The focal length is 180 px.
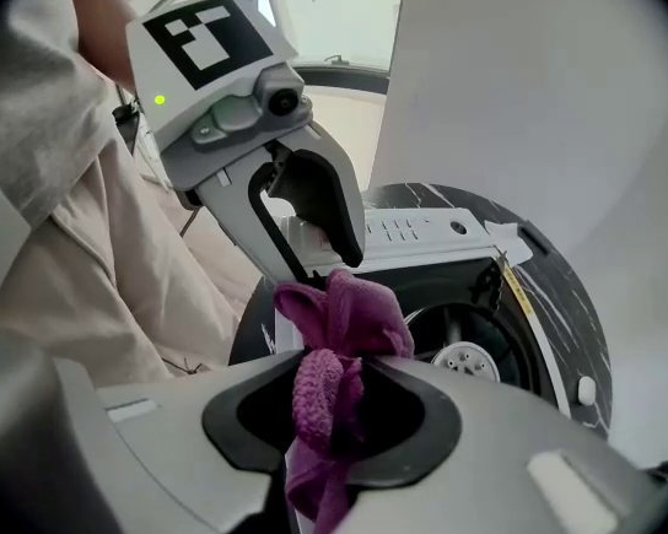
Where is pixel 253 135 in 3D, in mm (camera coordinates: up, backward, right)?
(79, -91, -48)

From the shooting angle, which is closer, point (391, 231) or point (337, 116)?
point (391, 231)

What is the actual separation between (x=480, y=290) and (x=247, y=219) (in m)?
0.208

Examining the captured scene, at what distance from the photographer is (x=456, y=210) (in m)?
0.227

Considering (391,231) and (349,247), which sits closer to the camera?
(349,247)

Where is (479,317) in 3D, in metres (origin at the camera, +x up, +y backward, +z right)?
(-0.045, -0.137, 0.127)

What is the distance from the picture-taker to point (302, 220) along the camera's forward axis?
185 millimetres

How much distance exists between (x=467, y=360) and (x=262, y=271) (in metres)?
0.168

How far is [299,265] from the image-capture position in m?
0.117

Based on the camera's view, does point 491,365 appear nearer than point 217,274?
Yes

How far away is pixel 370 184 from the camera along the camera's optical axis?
30.28 inches

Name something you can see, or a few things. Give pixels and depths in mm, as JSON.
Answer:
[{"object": "purple cloth", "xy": [350, 319], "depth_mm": 107}]

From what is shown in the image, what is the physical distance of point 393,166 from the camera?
66.7cm

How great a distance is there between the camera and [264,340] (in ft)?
0.660

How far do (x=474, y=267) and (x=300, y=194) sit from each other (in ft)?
0.633

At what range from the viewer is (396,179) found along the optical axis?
0.707m

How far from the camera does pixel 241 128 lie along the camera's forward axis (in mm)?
80
